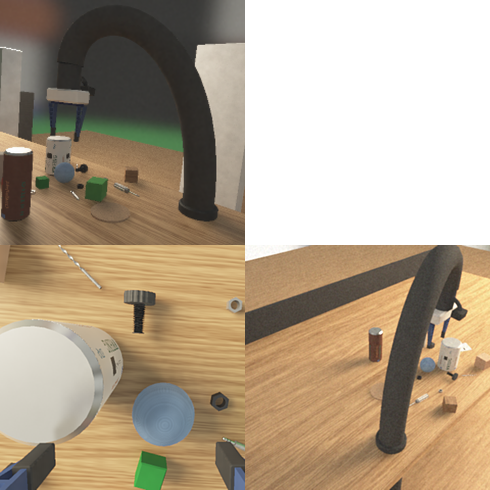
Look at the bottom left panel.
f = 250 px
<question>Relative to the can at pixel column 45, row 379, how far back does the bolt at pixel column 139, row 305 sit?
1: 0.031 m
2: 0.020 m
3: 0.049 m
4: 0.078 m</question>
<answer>4</answer>
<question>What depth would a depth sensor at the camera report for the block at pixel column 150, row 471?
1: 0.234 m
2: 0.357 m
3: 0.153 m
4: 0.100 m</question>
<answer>1</answer>
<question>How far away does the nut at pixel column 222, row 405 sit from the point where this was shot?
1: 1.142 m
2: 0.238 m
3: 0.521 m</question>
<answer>2</answer>
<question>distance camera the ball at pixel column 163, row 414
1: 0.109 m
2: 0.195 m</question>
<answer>2</answer>
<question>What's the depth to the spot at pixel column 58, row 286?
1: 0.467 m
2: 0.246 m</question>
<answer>2</answer>
